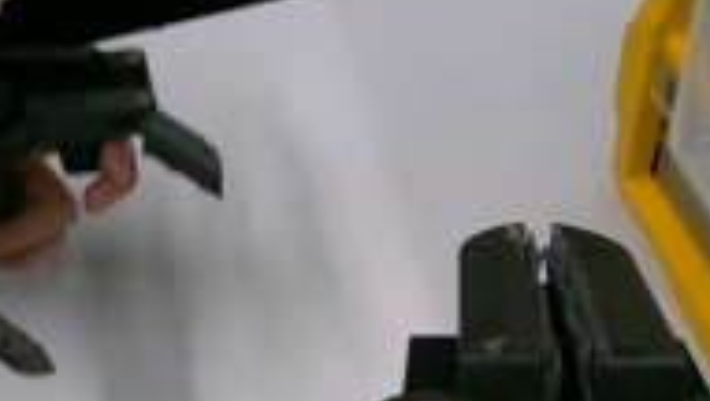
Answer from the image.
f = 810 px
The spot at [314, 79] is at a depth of 51.8 centimetres.
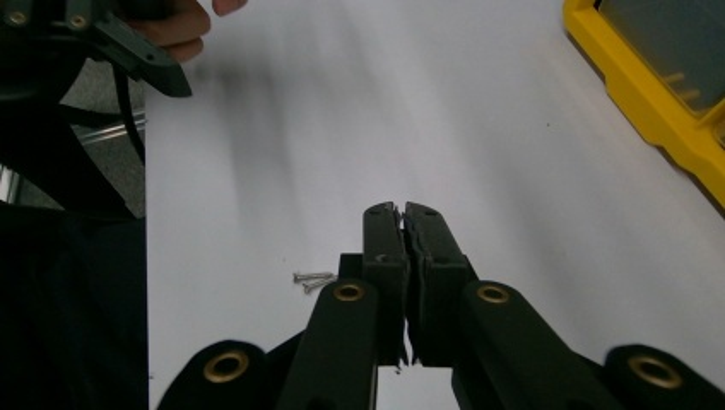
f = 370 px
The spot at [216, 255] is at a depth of 24.7 centimetres.
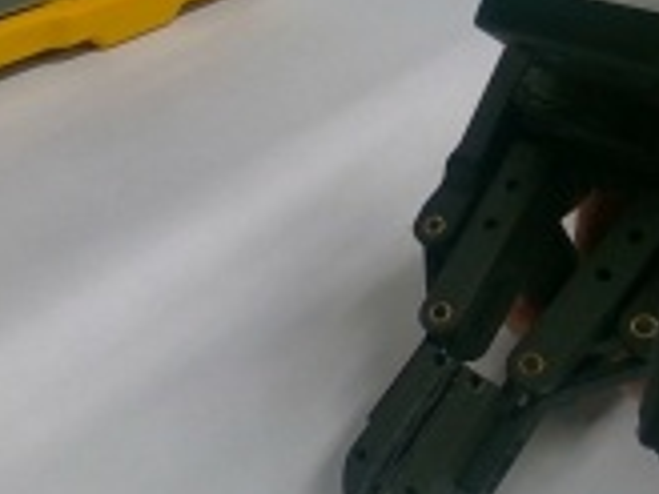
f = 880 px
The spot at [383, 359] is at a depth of 26.1 centimetres.
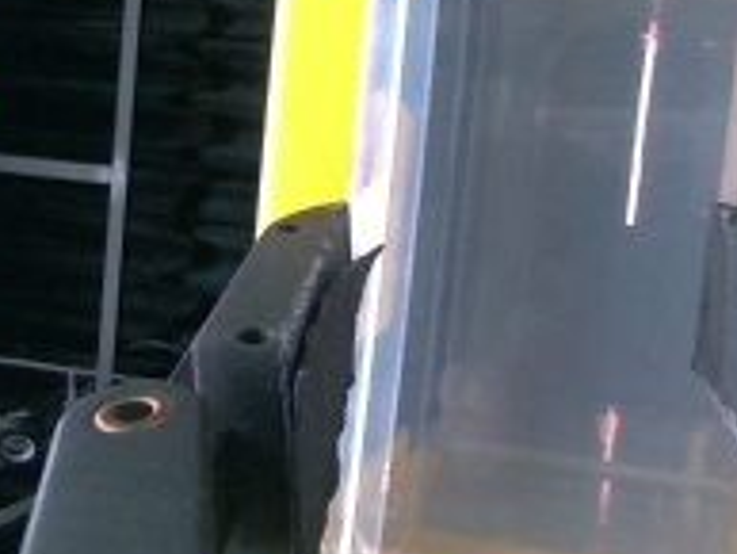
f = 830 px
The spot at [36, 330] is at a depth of 229.5 centimetres.
